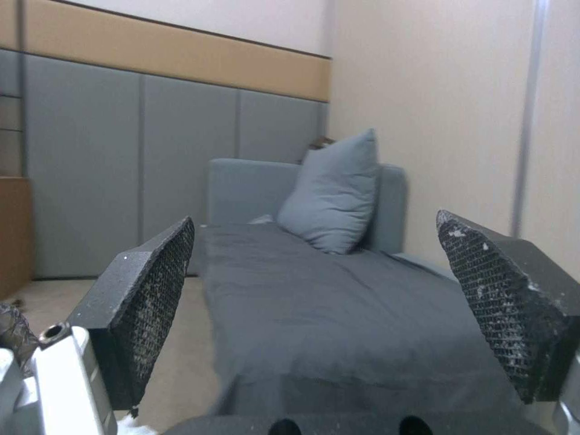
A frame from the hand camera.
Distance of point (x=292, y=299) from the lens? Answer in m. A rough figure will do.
0.56m
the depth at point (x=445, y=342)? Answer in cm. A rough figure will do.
47cm
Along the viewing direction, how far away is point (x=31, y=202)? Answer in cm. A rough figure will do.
143cm
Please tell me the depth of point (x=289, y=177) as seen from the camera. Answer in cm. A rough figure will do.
153cm
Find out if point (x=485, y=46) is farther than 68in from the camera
no
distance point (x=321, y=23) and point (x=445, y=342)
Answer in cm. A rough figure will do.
164cm
